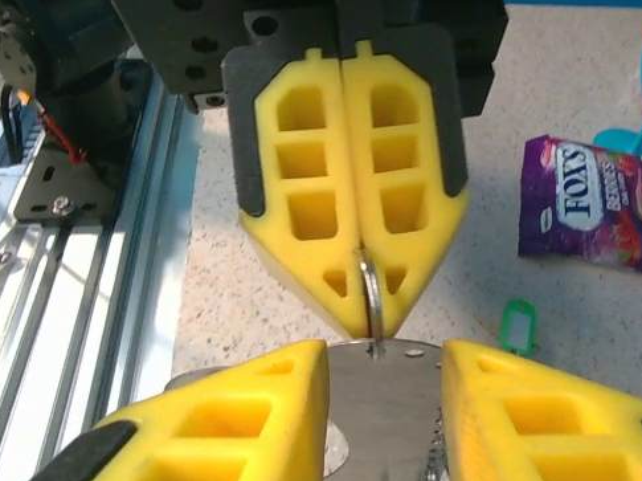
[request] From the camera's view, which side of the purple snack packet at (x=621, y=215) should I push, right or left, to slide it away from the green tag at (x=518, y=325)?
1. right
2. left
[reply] 2. left
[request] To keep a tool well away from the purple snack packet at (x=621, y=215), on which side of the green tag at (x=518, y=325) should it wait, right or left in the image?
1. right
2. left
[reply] 2. left
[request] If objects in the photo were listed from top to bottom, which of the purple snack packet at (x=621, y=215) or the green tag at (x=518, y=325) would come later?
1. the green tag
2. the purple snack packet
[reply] 1. the green tag
